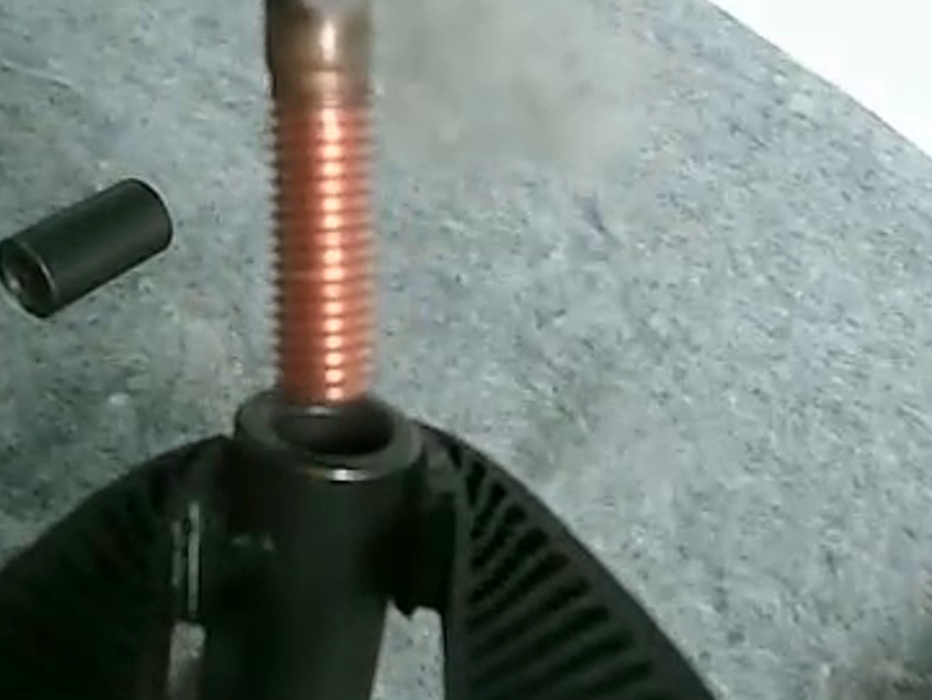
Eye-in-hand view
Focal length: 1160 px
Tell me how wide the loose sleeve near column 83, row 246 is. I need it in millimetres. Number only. 18
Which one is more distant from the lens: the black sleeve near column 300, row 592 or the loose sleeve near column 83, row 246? loose sleeve
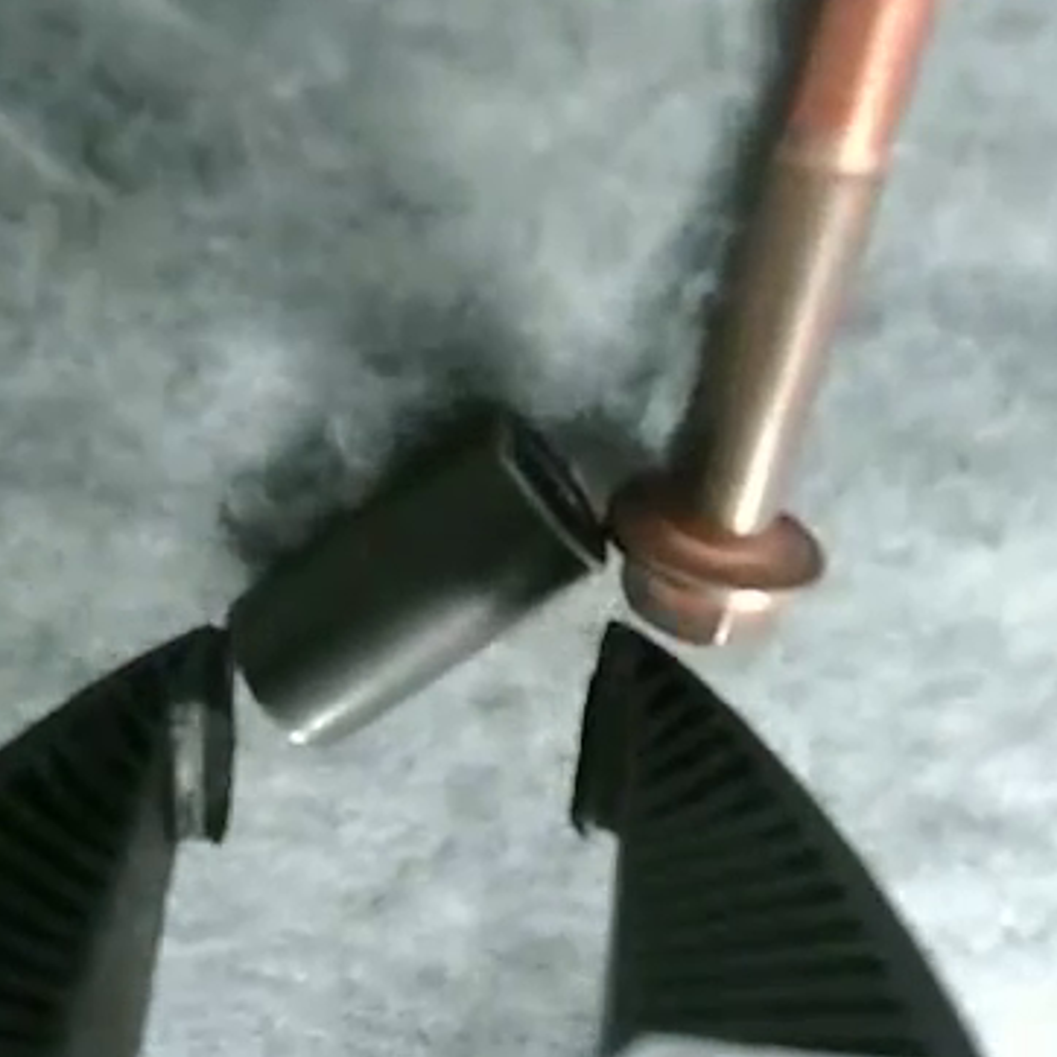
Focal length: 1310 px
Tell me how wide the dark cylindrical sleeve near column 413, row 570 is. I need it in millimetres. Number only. 17
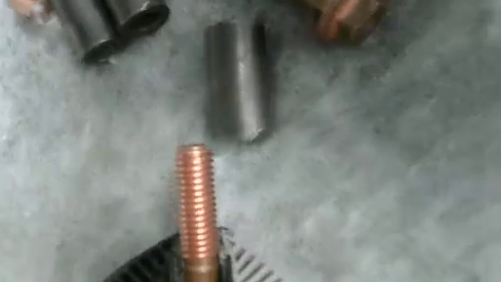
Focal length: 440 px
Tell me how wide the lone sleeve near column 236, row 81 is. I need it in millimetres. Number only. 19
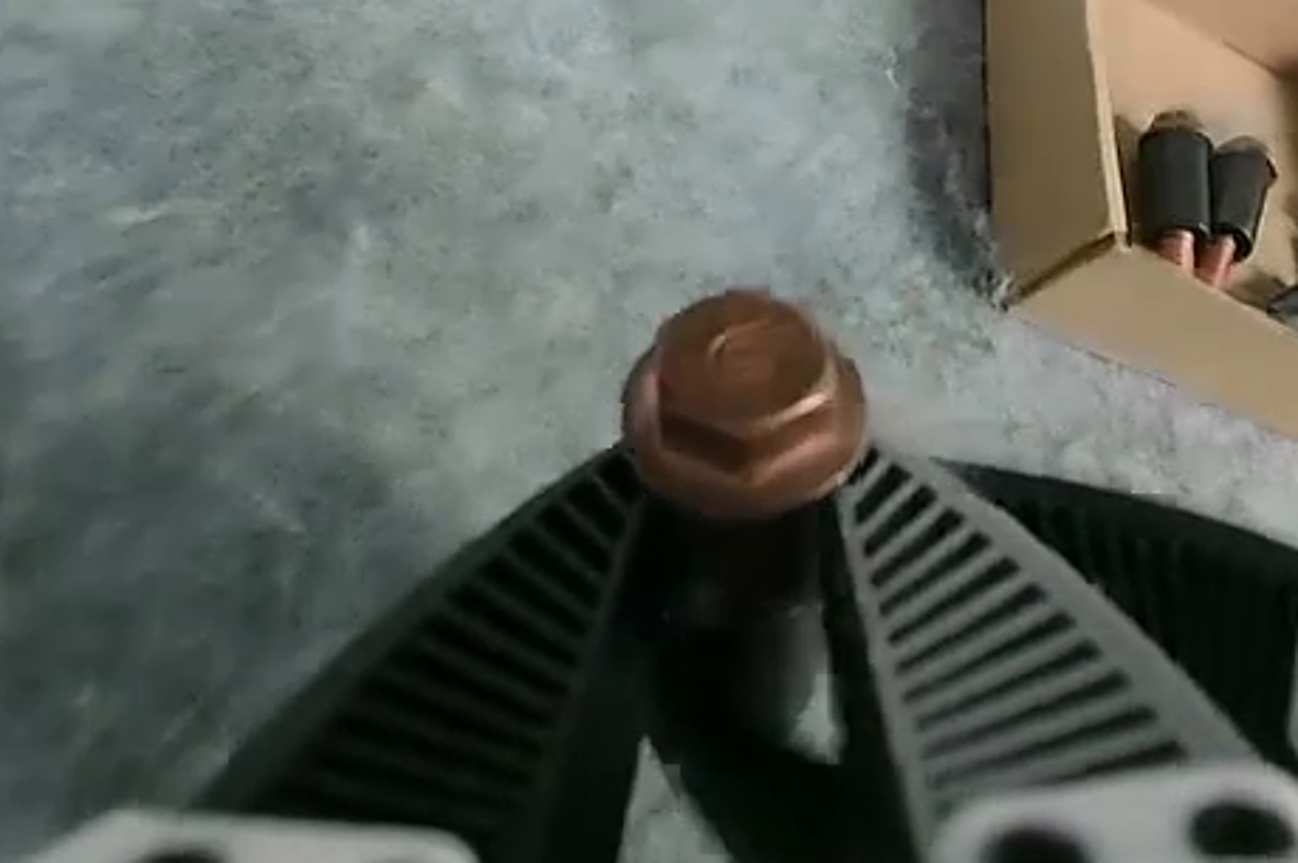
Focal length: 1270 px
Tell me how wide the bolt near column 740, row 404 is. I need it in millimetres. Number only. 22
